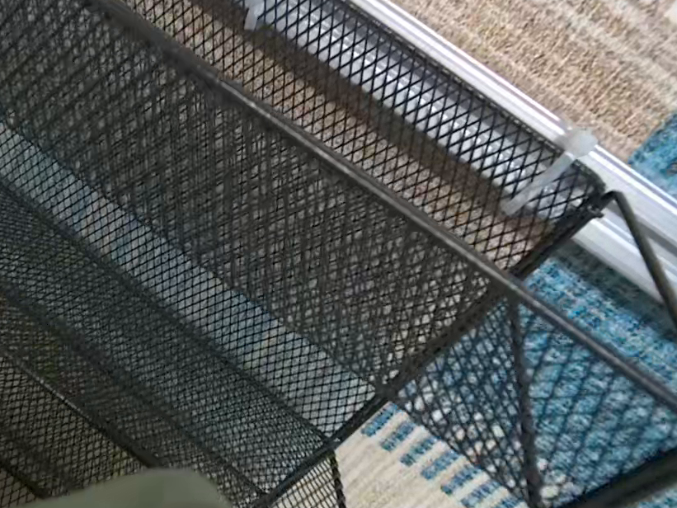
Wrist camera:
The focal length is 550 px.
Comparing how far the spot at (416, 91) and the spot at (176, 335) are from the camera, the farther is the spot at (176, 335).
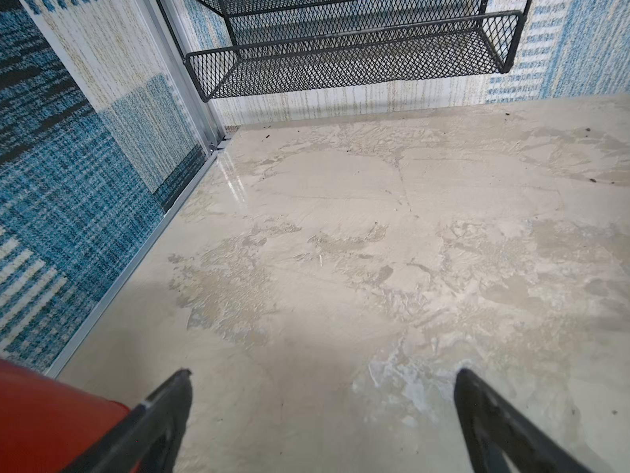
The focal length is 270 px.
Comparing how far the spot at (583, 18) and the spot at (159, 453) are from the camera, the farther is the spot at (583, 18).
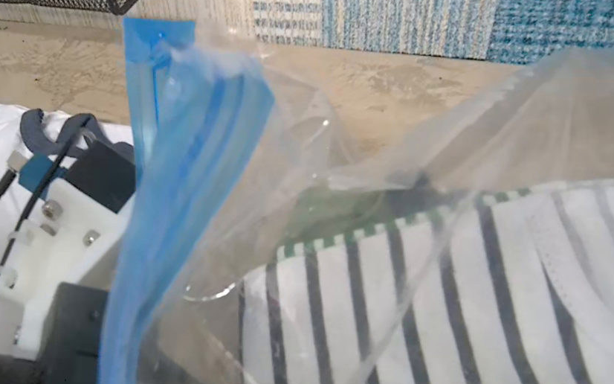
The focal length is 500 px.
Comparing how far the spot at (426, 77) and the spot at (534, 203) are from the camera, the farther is the spot at (426, 77).
